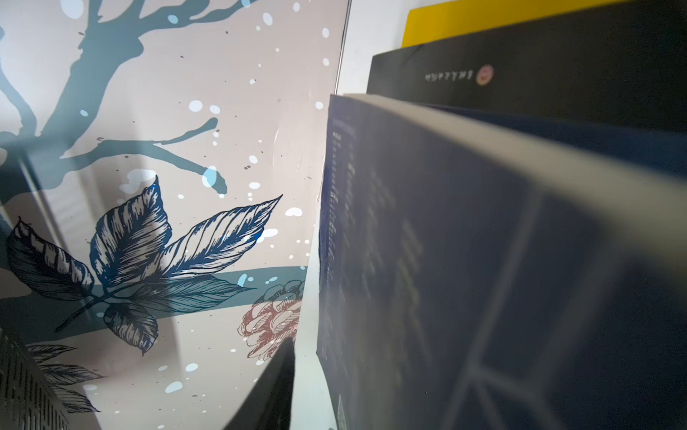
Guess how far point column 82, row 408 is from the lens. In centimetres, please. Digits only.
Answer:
44.6
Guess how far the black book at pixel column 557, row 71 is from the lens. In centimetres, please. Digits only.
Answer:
7.1
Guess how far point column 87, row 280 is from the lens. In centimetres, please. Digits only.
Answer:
34.3
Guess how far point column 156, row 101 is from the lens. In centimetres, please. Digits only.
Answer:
27.4
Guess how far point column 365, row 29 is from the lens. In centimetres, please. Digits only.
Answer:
22.8
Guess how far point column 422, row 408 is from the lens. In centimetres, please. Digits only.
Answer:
6.2
